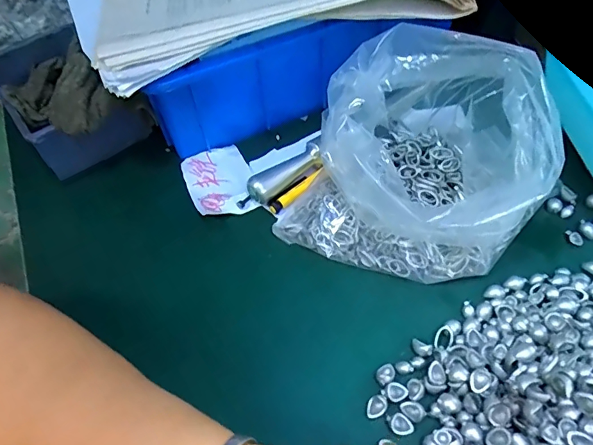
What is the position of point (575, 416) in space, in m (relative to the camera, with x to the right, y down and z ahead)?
(0.130, 0.090, 0.217)

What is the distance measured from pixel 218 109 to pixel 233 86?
2.2 cm

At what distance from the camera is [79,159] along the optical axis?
0.38 meters

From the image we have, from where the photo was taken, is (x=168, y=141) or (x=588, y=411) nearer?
(x=588, y=411)

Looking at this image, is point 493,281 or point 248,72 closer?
point 493,281

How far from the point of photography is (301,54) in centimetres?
35.5

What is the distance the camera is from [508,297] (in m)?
0.29

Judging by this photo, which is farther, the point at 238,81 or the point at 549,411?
the point at 238,81

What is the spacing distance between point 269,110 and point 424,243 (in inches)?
6.78

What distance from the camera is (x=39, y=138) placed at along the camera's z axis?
342mm

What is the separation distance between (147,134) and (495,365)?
32.2 cm

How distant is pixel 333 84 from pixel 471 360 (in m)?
0.19

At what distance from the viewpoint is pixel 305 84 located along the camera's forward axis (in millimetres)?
381

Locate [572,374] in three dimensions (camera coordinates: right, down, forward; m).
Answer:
(0.134, 0.074, 0.227)

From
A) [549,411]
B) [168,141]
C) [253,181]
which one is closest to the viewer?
[549,411]

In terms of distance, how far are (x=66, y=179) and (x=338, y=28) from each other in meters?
0.26

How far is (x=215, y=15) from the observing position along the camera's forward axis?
325 mm

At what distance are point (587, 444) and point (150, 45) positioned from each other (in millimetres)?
336

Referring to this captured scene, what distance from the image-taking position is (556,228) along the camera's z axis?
32.2 centimetres

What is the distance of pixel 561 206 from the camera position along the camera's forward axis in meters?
0.33

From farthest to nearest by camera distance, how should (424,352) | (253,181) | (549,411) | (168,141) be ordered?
(168,141) → (253,181) → (424,352) → (549,411)

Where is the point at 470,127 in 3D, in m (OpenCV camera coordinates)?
(0.133, -0.073, 0.354)

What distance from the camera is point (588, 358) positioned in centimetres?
23.6
